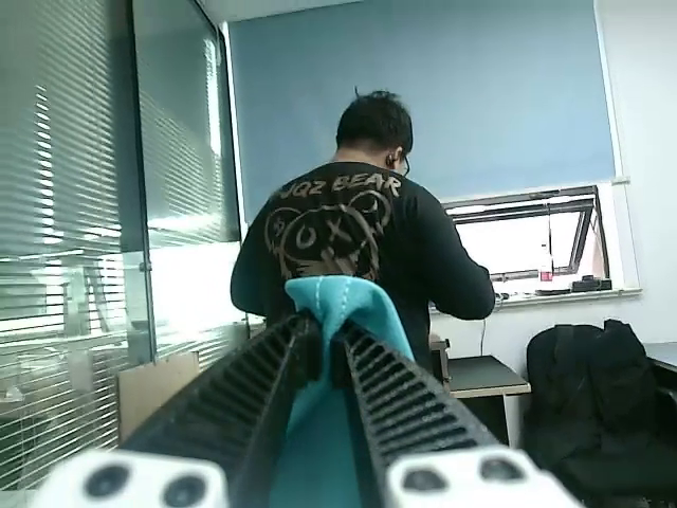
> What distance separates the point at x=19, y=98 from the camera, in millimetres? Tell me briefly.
The point at x=19, y=98 appears at a camera distance of 1262 millimetres.
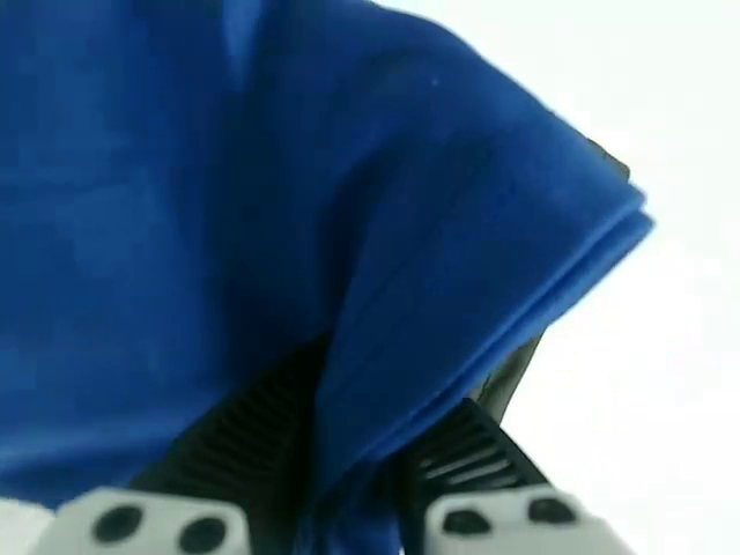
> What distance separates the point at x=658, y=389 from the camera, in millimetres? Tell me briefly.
The point at x=658, y=389 appears at a camera distance of 266 millimetres.
